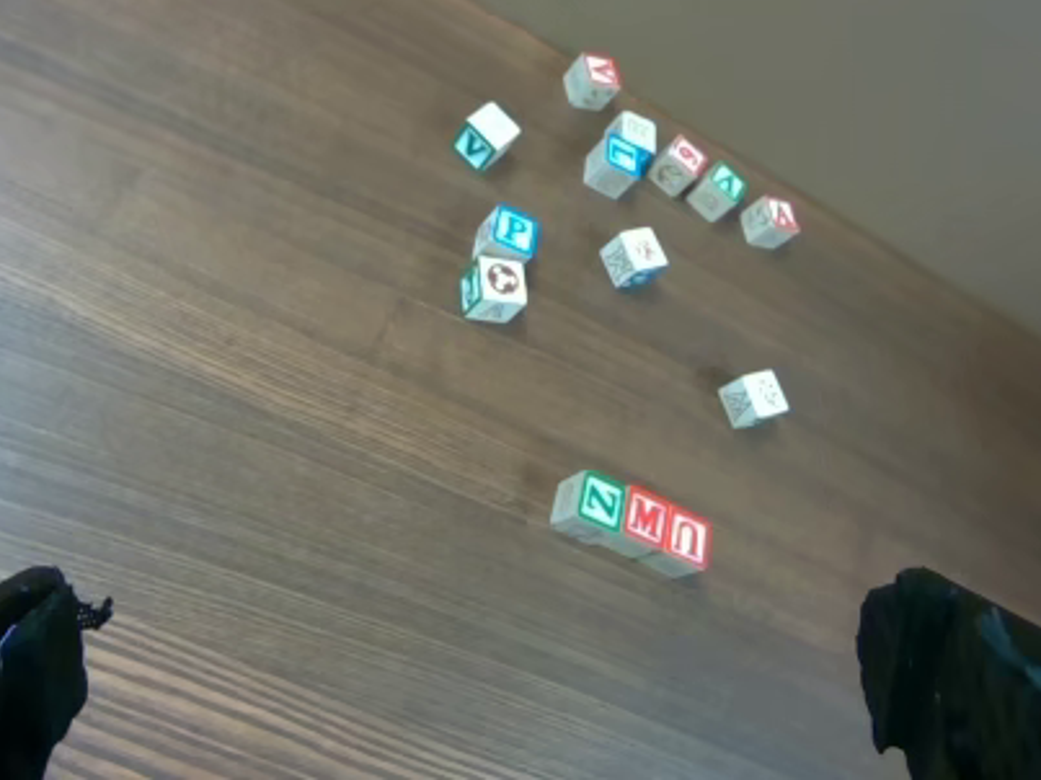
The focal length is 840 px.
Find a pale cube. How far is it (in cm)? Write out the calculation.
Pixel: (752, 396)
Endpoints: (724, 410), (782, 387)
Span in pixels = √((782 - 724)² + (410 - 387)²) = 62 px
Actual span ≈ 4.2 cm
Distance = focal length × actual span / span in pixels = 840 × 4.2 / 62 = 56.9 cm
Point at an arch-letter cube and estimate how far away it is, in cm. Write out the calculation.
Pixel: (494, 277)
Endpoints: (461, 289), (525, 289)
Span in pixels = 525 - 461 = 64 px
Actual span ≈ 4.0 cm
Distance = focal length × actual span / span in pixels = 840 × 4.0 / 64 = 52.5 cm
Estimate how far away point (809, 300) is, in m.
0.679
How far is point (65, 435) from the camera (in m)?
0.394
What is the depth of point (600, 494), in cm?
47.6
